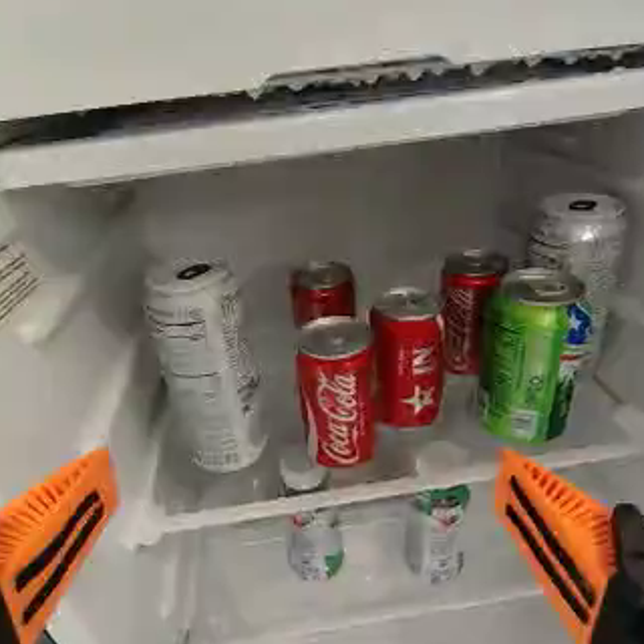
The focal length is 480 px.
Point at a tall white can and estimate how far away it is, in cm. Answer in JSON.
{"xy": [206, 367], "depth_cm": 31.5}
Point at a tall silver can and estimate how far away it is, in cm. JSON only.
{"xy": [580, 238], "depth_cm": 32.9}
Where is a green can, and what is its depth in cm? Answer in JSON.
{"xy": [528, 359], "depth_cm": 31.8}
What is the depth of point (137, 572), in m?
0.345
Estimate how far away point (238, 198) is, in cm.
50.2
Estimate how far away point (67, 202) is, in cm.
30.7
